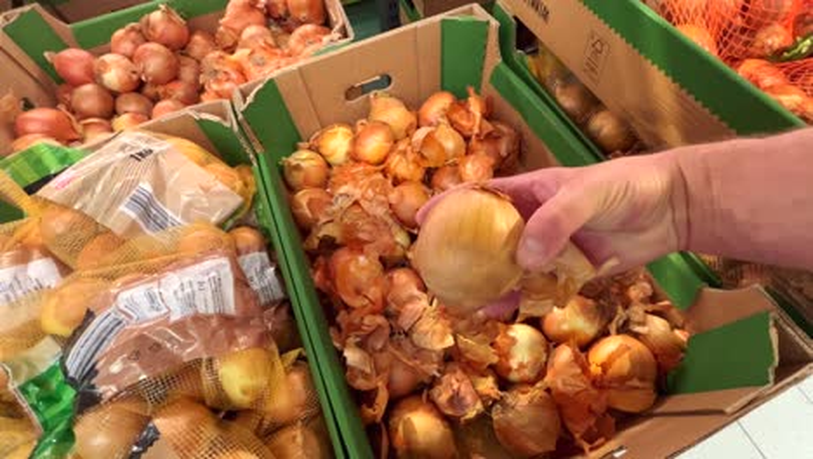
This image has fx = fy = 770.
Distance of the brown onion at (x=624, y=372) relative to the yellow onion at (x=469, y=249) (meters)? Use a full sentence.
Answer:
Between the yellow onion at (x=469, y=249) and the brown onion at (x=624, y=372), the distance is 0.230 m.
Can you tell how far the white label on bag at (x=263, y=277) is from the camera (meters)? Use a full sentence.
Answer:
The camera is separated from the white label on bag at (x=263, y=277) by 0.719 m.
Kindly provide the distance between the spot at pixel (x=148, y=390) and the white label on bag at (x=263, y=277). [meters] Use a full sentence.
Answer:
Going straight from the spot at pixel (x=148, y=390) to the white label on bag at (x=263, y=277) covers 0.149 m.
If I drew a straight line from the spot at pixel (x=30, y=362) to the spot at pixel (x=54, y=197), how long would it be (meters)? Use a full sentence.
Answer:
The vector from the spot at pixel (x=30, y=362) to the spot at pixel (x=54, y=197) has a length of 0.149 m.
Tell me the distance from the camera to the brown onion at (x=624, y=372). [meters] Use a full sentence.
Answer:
From the lens, the brown onion at (x=624, y=372) is about 0.682 m away.
